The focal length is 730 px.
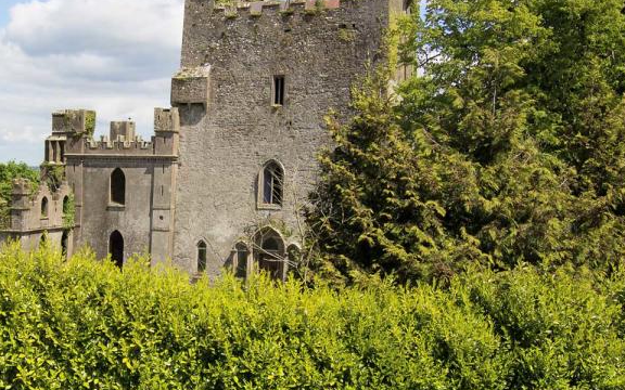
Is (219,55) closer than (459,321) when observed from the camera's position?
No

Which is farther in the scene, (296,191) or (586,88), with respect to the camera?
(296,191)

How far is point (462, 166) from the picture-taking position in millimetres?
16009

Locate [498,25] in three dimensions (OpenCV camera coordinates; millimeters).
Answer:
(5509, -5032, 21612)

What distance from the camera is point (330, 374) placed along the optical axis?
482 inches

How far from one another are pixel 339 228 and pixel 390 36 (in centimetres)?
1548

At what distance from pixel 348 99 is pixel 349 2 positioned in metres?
4.30

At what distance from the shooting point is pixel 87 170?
36587 mm

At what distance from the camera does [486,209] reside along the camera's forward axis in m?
15.5

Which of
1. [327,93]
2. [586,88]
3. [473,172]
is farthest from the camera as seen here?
[327,93]

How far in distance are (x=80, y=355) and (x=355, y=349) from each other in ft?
15.3

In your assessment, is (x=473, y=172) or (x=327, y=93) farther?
(x=327, y=93)

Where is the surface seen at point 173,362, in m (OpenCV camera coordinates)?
(-2.34, 2.80, 12.48)

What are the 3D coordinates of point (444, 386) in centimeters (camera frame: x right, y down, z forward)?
(219, 317, 1252)

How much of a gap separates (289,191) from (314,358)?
66.4 ft

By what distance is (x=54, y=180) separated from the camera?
124 feet

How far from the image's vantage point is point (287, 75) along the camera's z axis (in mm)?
32782

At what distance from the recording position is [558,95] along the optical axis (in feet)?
76.1

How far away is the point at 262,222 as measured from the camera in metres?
33.2

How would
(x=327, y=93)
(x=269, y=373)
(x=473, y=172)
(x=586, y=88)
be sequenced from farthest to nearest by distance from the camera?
(x=327, y=93) → (x=586, y=88) → (x=473, y=172) → (x=269, y=373)

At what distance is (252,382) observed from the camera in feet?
40.3

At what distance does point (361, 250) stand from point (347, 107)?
15.8 m

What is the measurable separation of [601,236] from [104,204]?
25497 millimetres
